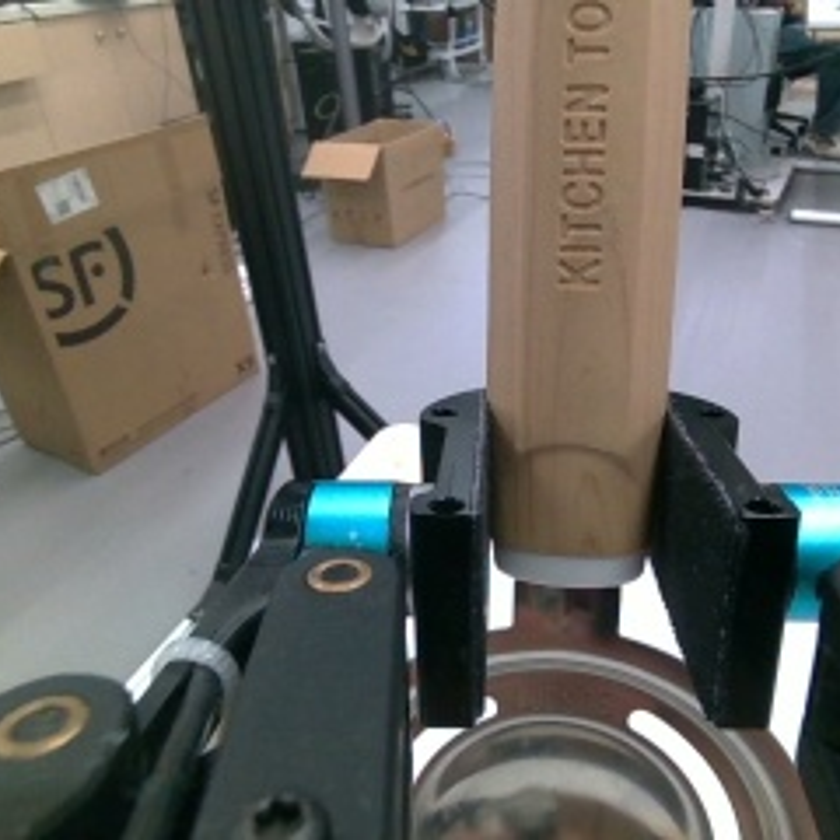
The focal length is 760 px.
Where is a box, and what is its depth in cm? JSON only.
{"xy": [85, 278], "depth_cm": 150.6}
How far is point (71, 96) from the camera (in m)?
2.479
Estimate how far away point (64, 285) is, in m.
1.470
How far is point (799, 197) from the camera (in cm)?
322.9
